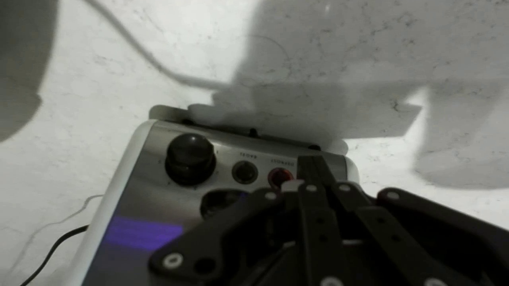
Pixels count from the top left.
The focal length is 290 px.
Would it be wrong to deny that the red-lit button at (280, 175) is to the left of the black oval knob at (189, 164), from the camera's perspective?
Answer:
no
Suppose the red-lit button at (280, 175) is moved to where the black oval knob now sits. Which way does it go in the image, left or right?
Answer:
left
